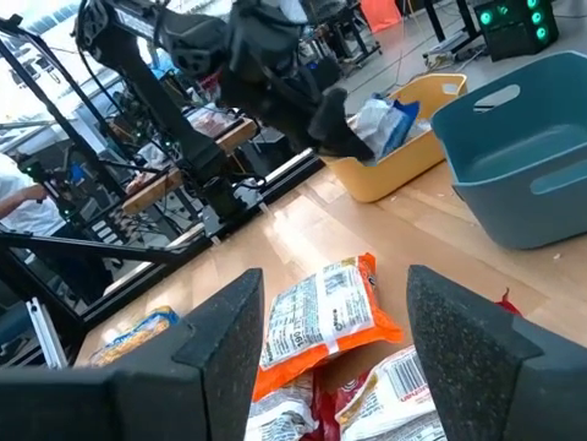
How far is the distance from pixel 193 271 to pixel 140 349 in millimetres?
655

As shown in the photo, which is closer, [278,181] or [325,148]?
[325,148]

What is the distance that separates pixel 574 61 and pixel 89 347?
2.541 feet

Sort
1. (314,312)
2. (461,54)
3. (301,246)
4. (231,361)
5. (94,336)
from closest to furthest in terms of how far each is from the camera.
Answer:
(231,361), (314,312), (301,246), (94,336), (461,54)

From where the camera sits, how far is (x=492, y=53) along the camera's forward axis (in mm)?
3347

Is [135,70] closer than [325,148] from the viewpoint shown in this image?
No

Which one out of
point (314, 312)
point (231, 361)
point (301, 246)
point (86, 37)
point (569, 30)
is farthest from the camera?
point (569, 30)

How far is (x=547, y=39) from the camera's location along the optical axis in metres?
2.991

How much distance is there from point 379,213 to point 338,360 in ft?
0.730

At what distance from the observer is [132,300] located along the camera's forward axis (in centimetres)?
74.8

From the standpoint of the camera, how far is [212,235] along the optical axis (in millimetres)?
746

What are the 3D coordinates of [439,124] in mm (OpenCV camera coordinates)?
(163, -107, 439)

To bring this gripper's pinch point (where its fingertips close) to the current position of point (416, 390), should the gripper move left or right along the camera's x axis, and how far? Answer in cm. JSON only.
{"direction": "right", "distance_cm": 5.8}

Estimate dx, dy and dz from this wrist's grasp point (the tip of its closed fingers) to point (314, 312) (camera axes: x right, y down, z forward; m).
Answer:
(0.006, 0.057, 0.213)

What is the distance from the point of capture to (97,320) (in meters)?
0.745

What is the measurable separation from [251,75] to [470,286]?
1.027 ft

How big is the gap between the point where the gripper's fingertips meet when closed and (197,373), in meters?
0.055

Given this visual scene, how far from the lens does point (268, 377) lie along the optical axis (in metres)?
0.301

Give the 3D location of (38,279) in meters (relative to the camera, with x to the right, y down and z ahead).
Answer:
(-0.451, 0.105, 0.701)

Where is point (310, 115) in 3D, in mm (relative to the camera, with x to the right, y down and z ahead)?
(20, -126, 479)

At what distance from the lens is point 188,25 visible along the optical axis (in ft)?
1.583

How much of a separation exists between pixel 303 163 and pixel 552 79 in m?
0.481

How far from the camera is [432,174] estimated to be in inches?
19.96

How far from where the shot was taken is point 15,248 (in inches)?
26.97

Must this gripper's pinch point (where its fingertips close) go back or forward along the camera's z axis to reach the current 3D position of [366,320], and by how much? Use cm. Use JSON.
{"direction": "forward", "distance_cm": 18.1}

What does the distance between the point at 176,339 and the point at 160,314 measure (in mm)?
495

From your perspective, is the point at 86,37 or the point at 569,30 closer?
the point at 86,37
